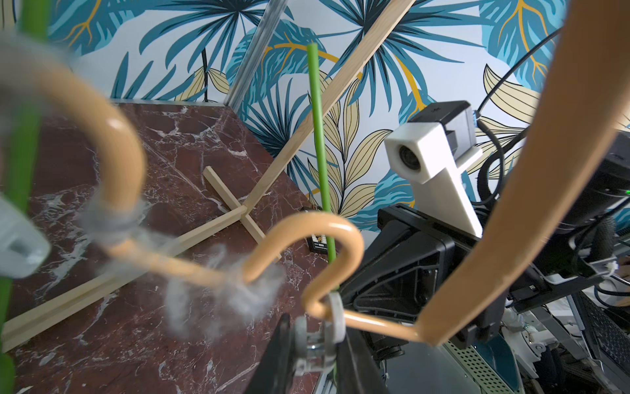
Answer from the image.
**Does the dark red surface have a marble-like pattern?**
Yes, with pale veins.

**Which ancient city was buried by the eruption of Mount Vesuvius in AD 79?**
Pompeii

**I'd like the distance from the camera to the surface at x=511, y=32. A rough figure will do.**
roughly 478 millimetres

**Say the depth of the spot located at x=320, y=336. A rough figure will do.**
roughly 82 millimetres

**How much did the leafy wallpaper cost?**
I can't tell its price from the photo.

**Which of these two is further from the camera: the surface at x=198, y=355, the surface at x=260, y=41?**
the surface at x=260, y=41

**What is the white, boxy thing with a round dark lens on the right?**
A camera

